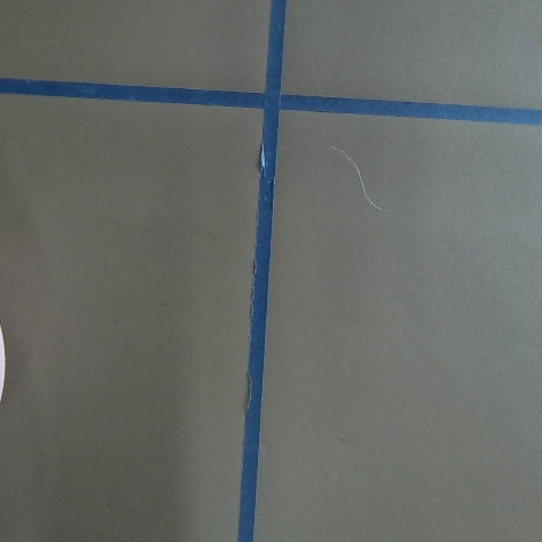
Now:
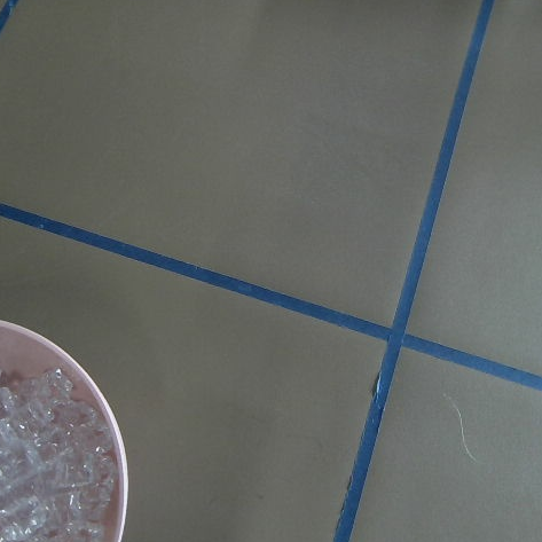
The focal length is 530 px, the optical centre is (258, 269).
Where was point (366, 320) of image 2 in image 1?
[234, 91]
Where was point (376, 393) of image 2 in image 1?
[263, 167]
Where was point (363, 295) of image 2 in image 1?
[226, 63]
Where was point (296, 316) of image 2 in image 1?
[156, 107]
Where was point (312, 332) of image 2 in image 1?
[178, 121]
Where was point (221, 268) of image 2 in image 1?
[58, 75]
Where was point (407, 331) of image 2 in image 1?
[282, 92]
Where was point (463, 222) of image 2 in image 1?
out of view
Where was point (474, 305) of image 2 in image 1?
[352, 43]
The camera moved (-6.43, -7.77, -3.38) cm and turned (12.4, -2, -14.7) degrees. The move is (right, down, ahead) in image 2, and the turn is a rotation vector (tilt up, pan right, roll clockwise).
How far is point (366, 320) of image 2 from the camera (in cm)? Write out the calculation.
Same point in image 1: (234, 91)
Lens distortion: small
With the camera's turn undone = (234, 91) rotated by (-12.4, 2, 14.7) degrees = (283, 213)
Shift in y = 213 - 320 = -107 px
Pixels from centre = 213 - 269 = -56 px
Depth = (focal length × move down - pixels from centre × move ahead) / shift = (530 × (-7.77) - (-56) × (-3.38)) / (-107) = (-4118.1 - 189.28) / (-107) = -4307.38 / (-107) = 40.3 cm
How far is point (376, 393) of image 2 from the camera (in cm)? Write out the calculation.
Same point in image 1: (263, 167)
Lens distortion: small
With the camera's turn undone = (263, 167) rotated by (-12.4, 2, 14.7) degrees = (292, 289)
Shift in y = 289 - 393 = -104 px
Pixels from centre = 289 - 269 = 20 px
Depth = (focal length × move down - pixels from centre × move ahead) / shift = (530 × (-7.77) - 20 × (-3.38)) / (-104) = (-4118.1 - (-67.6)) / (-104) = -4050.5 / (-104) = 38.9 cm
